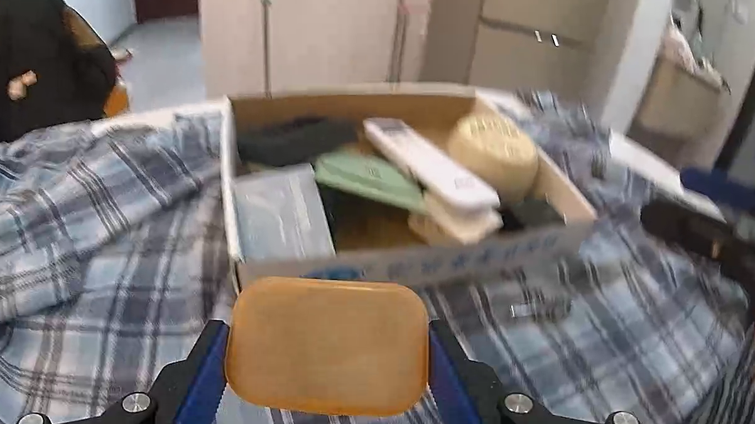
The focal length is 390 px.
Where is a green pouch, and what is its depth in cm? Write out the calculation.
Pixel: (367, 180)
Opposite edges: (315, 161), (422, 192)
Apparent size = sqrt((422 - 315)^2 + (192 - 161)^2) = 111 px
Physical size: about 7.3 cm
Distance from the camera = focal length * physical size / apparent size = 390 * 7.3 / 111 = 25.6 cm
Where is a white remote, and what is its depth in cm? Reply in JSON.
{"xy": [431, 170], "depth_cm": 25.1}
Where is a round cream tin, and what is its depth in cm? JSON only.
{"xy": [494, 155], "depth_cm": 25.0}
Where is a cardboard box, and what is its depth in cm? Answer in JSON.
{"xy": [415, 259], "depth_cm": 19.6}
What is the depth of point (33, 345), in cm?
16.9
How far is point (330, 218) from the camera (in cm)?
23.6
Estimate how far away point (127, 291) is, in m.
0.206
